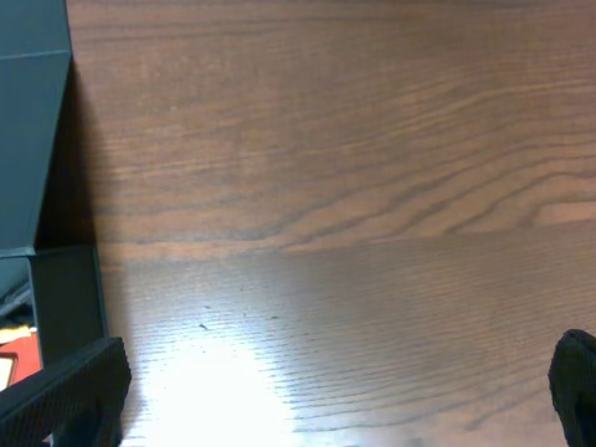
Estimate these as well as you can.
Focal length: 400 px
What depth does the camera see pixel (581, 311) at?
0.347 meters
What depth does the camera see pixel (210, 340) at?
0.358 meters
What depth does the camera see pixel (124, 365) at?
0.093 meters
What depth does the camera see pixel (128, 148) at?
0.354 meters
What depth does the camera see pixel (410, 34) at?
0.342 meters
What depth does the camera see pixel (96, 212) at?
0.357 meters
